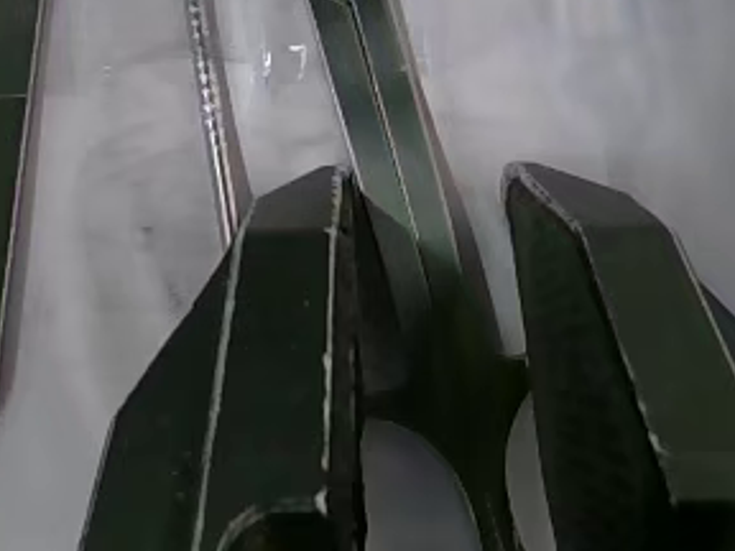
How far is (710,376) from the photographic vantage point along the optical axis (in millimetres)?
67

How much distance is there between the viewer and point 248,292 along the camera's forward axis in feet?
0.244

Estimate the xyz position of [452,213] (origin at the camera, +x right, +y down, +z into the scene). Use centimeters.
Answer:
(0.9, -0.7, 10.7)

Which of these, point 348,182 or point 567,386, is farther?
point 348,182

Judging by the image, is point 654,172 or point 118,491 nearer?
point 118,491

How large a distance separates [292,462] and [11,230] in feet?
0.184

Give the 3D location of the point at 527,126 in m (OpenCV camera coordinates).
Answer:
(0.017, -0.016, 0.109)

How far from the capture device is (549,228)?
8.7cm

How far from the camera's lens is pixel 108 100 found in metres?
0.108

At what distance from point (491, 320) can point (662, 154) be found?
0.026m

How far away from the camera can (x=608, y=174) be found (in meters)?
0.107

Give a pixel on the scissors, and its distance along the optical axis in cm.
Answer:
(358, 80), 10.9 cm

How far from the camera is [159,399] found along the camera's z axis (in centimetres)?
6.7

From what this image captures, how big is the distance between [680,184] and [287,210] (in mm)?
43

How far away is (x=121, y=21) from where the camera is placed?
0.110m

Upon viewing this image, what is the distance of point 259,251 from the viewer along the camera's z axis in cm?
8.0

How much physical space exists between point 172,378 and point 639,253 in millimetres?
35
